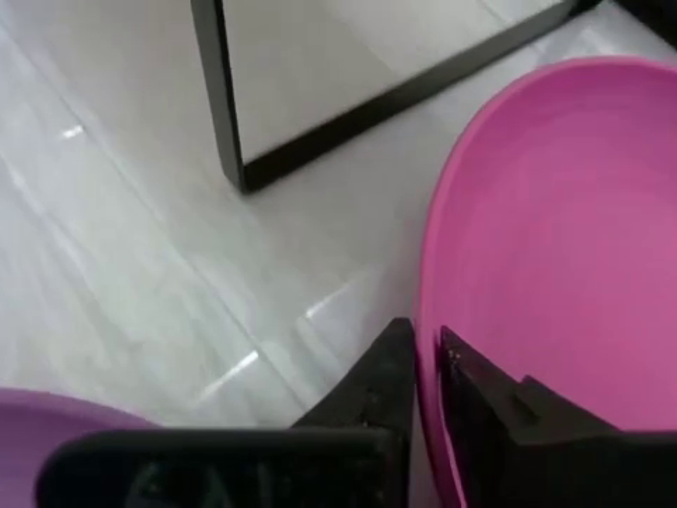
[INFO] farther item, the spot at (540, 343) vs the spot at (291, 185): spot at (291, 185)
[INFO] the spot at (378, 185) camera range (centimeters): 15.3
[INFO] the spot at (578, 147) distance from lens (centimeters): 15.3
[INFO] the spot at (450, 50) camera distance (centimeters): 18.6
